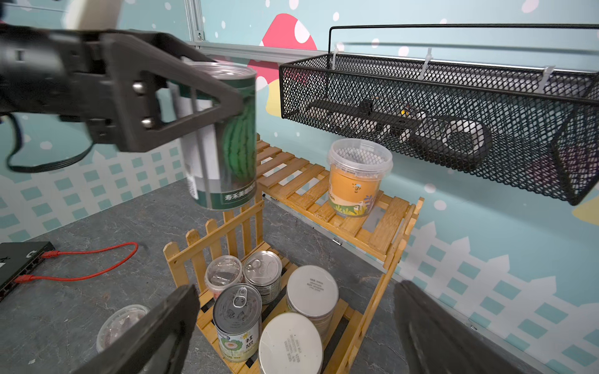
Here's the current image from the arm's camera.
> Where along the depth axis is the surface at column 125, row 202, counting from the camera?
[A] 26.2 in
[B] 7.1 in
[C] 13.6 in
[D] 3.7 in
[A] 26.2 in
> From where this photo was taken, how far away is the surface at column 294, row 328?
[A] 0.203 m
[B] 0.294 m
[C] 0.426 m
[B] 0.294 m
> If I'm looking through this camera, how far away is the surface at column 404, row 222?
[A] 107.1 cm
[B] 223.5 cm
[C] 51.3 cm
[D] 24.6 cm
[D] 24.6 cm
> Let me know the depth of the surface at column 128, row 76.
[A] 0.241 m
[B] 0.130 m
[B] 0.130 m
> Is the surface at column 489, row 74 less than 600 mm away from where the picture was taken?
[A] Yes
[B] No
[A] Yes
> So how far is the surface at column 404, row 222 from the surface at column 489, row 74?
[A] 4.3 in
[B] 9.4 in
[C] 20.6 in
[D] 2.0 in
[B] 9.4 in
